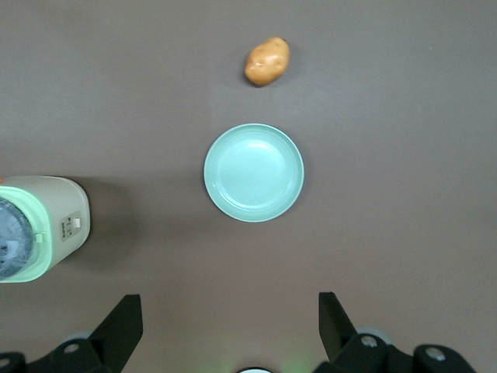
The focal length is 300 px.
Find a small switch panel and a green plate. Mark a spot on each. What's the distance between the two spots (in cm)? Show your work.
Small switch panel: at (72, 225), depth ≈ 54.8 cm
Green plate: at (254, 173), depth ≈ 61.4 cm
Gap across the image ≈ 35.0 cm
Depth gap = 61.4 - 54.8 = 6.6 cm
Straight-line distance = √(gap across the image² + depth gap²) = √(35.0² + 6.6²) = 35.6 cm
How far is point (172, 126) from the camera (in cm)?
60.2
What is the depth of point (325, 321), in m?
0.12
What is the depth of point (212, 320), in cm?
68.1
